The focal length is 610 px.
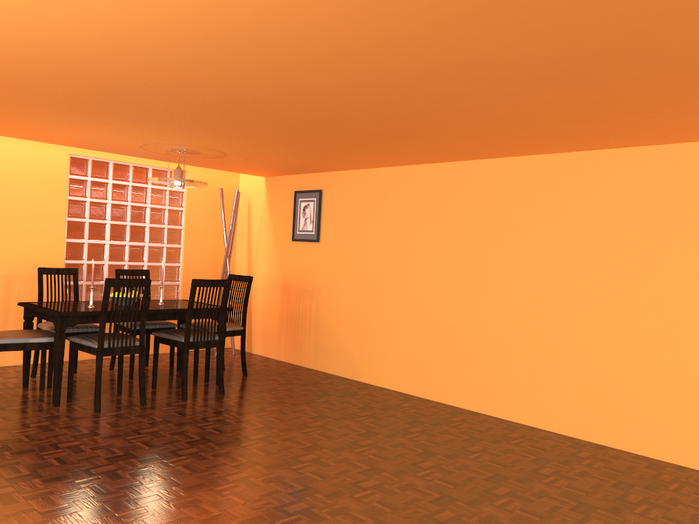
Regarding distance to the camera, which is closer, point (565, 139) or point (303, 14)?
point (303, 14)

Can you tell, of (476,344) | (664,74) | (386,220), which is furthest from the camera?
(386,220)

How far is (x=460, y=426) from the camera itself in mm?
3760

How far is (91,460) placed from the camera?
2844 mm

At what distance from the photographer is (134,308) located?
3.78m

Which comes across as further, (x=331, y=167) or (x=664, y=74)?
(x=331, y=167)

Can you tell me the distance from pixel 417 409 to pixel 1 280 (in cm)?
331

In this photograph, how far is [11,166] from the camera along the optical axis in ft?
15.5

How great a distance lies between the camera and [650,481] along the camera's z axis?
117 inches

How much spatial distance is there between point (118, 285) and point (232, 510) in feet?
5.84

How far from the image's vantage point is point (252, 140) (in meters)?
3.94

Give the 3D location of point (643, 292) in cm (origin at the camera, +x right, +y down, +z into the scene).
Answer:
(163, 17, 339)

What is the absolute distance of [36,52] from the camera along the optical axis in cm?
229

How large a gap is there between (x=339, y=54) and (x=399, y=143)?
164cm

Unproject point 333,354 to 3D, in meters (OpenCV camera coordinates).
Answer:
(-0.13, 0.78, 5.15)

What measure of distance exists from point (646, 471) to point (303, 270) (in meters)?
3.18

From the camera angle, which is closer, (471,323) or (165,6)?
(165,6)

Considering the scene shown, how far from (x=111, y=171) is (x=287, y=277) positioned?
5.85 feet

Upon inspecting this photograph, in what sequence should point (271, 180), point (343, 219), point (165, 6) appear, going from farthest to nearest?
point (271, 180)
point (343, 219)
point (165, 6)

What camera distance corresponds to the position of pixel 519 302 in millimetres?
3932

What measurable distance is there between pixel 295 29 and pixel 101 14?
59 cm

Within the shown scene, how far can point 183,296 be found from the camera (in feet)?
19.1

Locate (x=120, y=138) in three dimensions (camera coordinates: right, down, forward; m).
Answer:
(-1.55, -0.83, 4.14)
